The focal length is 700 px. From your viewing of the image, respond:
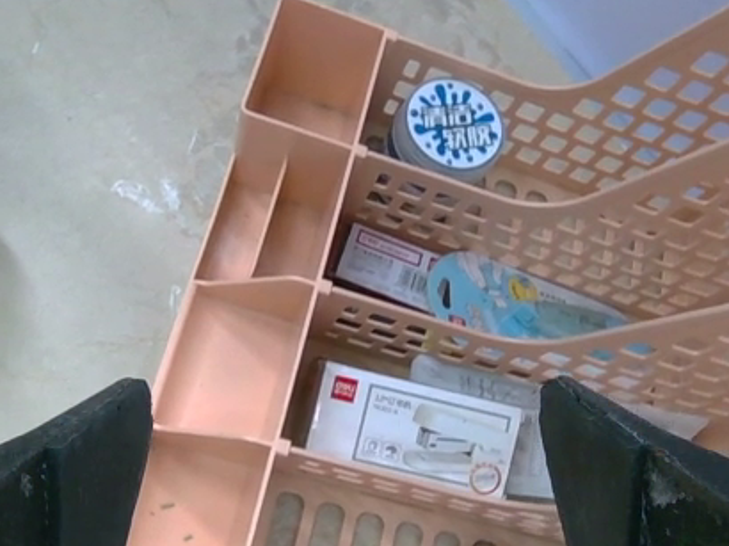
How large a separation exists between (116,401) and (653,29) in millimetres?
501

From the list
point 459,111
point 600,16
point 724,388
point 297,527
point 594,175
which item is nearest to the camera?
point 724,388

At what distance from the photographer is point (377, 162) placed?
377mm

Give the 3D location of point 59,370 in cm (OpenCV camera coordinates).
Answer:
(-16.9, 5.4, 37.9)

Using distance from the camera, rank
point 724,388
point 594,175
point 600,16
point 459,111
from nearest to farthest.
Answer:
point 724,388 < point 459,111 < point 594,175 < point 600,16

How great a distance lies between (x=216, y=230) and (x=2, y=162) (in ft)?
0.448

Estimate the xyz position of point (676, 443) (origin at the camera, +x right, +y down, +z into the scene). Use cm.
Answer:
(4.7, 2.6, 10.3)

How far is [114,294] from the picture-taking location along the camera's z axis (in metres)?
0.401

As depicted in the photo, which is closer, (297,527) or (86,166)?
(297,527)

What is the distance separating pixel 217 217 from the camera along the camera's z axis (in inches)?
15.66

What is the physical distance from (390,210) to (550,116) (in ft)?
0.385

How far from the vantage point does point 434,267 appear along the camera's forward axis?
1.389 feet

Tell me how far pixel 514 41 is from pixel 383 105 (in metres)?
0.154

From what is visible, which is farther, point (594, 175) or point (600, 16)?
point (600, 16)

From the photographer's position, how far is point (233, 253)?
0.413 metres

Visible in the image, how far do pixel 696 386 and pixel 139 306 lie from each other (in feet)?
1.007

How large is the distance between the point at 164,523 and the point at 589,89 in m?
0.339

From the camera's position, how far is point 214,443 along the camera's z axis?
1.110 feet

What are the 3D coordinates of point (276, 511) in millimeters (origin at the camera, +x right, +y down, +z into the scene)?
(-49, 132, 379)

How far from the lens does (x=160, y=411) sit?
1.149 ft

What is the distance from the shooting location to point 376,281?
42.6cm

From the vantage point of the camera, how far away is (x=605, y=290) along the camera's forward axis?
45.8 cm

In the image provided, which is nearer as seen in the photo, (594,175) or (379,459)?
(379,459)
